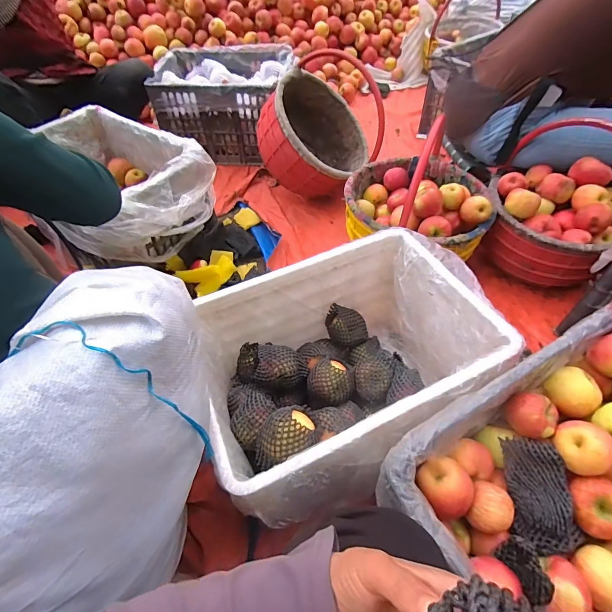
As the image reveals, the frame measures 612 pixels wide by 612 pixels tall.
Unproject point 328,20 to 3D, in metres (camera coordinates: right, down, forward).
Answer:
(0.125, -1.554, 1.975)

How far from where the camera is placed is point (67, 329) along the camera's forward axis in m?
0.337

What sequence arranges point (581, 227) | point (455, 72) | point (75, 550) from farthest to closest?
point (455, 72) → point (581, 227) → point (75, 550)

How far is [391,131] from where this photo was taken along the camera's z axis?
163.2cm

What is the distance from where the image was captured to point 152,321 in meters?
0.363

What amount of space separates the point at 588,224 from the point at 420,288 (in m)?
0.506

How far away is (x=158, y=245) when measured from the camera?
993 mm

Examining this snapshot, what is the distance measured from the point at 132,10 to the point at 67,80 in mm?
852

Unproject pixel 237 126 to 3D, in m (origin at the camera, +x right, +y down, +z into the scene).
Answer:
(-0.266, -0.699, 1.409)

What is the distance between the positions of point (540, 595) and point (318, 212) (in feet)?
3.628

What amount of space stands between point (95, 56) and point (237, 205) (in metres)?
1.254

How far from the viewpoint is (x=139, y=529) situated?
1.182 feet

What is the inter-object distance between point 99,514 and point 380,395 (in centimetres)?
48.6

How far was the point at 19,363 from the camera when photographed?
1.064ft

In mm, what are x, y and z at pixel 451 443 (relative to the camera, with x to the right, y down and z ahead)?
(206, 194, 513)

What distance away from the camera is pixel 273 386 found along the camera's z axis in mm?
679

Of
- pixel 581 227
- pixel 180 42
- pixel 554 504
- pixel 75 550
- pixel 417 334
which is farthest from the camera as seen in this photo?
pixel 180 42

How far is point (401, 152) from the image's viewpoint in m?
1.572

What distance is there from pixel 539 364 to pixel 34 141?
0.738 m

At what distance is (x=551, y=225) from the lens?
0.894m

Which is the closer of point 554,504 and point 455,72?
point 554,504

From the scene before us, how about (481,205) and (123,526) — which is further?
(481,205)
